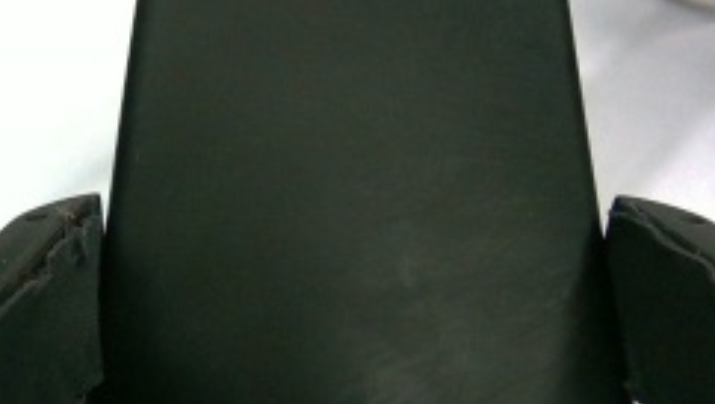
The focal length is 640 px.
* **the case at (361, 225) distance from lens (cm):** 10
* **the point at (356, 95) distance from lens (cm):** 11
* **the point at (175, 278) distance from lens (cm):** 10
